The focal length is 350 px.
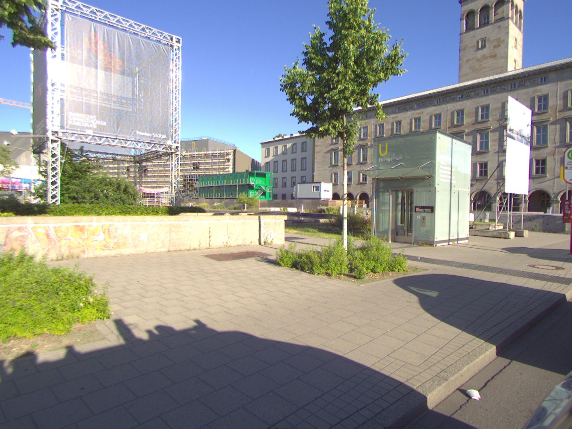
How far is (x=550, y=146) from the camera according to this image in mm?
47425

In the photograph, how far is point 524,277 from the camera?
7.47 metres

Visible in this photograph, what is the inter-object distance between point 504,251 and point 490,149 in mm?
47630

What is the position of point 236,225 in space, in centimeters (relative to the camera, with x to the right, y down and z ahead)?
(-152, 33, 1086)

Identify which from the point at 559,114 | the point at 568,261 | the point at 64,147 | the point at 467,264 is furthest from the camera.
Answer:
the point at 559,114

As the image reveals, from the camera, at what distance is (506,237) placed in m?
17.3

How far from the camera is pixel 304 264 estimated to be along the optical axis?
7603mm

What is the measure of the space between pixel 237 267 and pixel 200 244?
289 cm

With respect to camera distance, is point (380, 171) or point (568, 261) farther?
point (380, 171)

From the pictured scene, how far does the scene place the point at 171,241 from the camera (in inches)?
373

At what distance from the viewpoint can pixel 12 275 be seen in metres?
4.35

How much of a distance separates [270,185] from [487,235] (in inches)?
2424

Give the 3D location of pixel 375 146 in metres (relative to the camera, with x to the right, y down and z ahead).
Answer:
(3.84, -2.79, 15.17)

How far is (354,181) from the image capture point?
70.9 metres

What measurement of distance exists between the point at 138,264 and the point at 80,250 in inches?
67.0

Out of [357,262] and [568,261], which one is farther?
[568,261]

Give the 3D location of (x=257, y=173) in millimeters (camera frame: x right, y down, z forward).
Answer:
(-6167, -8609, 77844)

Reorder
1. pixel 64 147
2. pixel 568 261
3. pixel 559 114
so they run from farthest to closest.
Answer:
pixel 559 114
pixel 64 147
pixel 568 261

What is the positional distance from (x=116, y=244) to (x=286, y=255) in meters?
4.16

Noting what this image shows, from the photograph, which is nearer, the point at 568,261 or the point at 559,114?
the point at 568,261

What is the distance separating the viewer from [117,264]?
23.9 ft

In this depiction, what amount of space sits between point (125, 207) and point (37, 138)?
538 cm

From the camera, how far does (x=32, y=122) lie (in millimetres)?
16438
